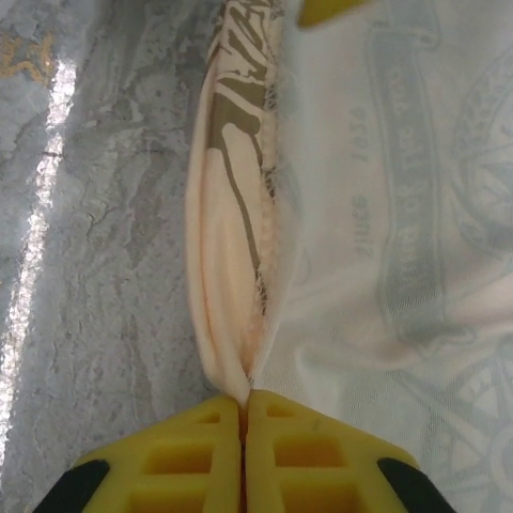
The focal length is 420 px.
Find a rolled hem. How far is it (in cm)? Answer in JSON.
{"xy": [228, 268], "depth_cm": 9.9}
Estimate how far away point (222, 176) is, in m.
0.10
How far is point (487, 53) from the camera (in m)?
0.15
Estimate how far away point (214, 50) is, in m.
0.12
